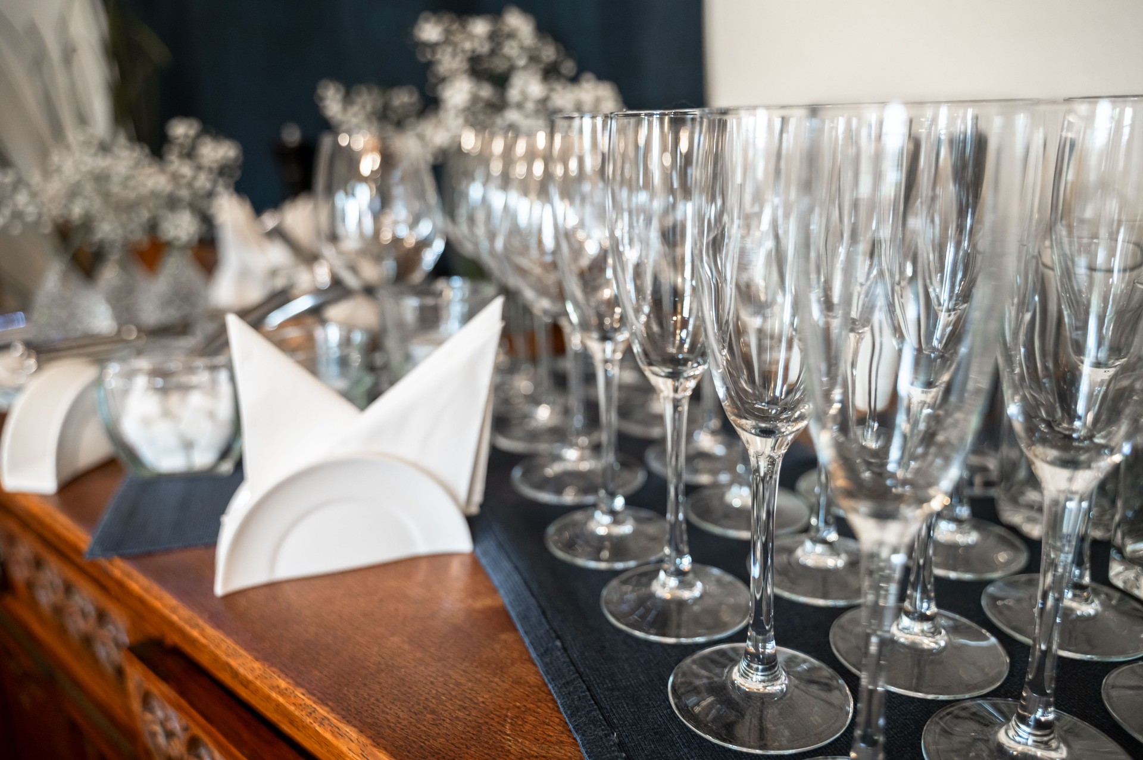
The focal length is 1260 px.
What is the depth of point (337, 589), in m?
0.549
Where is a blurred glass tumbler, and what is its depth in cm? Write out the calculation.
Location: (171, 413)
Opposite edges: (99, 382), (238, 443)
Apparent span = √((238 - 99)² + (443 - 382)²) = 152 px
Real span ≈ 8.0 cm
Depth = focal length × real span / apparent span = 1260 × 8.0 / 152 = 66.3 cm
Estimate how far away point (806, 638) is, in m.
0.501
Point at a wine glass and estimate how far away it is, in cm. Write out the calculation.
Location: (759, 415)
Opposite edges: (750, 113), (764, 748)
Apparent span = √((764 - 750)² + (748 - 113)²) = 635 px
Real span ≈ 21.7 cm
Depth = focal length × real span / apparent span = 1260 × 21.7 / 635 = 43.1 cm
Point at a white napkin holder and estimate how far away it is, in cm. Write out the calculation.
Location: (355, 460)
Opposite edges: (219, 531), (492, 387)
Apparent span = √((492 - 219)² + (531 - 387)²) = 309 px
Real span ≈ 14.0 cm
Depth = focal length × real span / apparent span = 1260 × 14.0 / 309 = 57.1 cm
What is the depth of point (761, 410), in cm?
43.7
